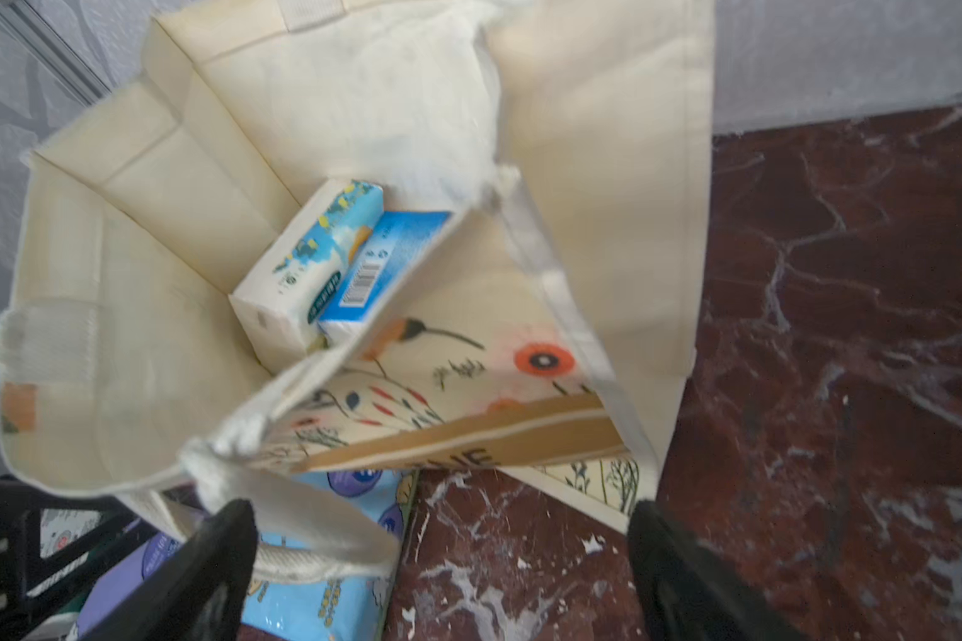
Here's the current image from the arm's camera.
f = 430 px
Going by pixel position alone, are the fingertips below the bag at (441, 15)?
Yes.
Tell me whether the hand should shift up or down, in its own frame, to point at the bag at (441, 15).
up
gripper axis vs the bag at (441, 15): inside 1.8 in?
No.
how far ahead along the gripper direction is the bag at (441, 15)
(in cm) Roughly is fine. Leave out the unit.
22
